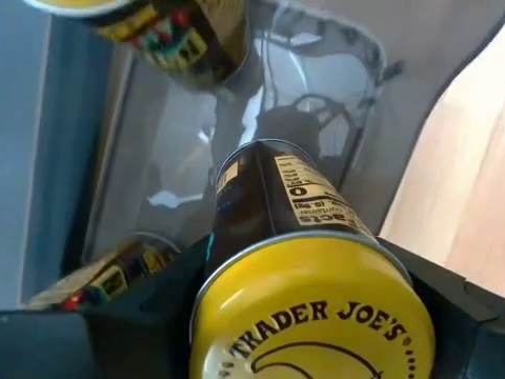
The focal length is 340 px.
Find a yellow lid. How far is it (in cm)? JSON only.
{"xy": [311, 312], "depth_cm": 5.5}
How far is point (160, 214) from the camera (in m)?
0.18
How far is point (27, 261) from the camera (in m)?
0.18
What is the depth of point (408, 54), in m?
0.16
